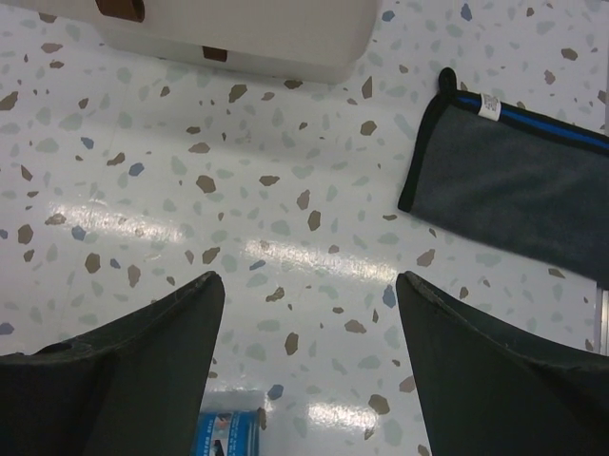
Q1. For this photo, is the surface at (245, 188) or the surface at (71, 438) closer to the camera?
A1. the surface at (71, 438)

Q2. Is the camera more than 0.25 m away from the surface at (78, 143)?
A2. yes

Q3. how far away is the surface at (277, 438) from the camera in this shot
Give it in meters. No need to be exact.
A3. about 0.34 m

